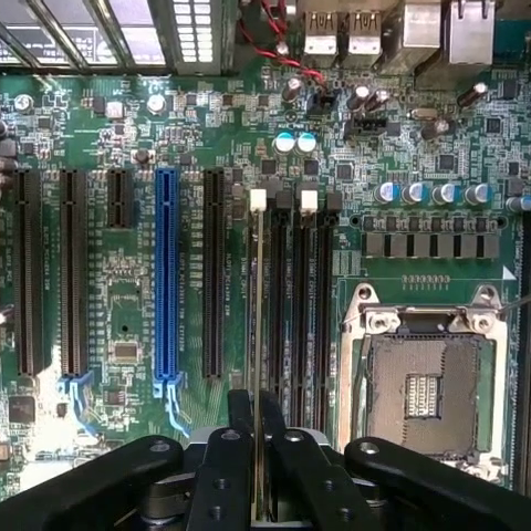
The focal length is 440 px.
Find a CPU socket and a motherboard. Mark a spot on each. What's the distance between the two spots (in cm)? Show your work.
CPU socket: pixel (424, 382), depth: about 19.6 cm
Motherboard: pixel (131, 133), depth: about 19.2 cm
Difference in the image plane: about 17.3 cm
Depth difference = 19.6 - 19.2 = 0.4 cm
Distance = sqrt(difference in the image plane^2 + depth difference^2) = sqrt(17.3^2 + 0.4^2) = 17.3 cm
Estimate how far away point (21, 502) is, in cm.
7.8
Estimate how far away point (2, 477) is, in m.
0.20
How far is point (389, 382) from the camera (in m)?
0.20
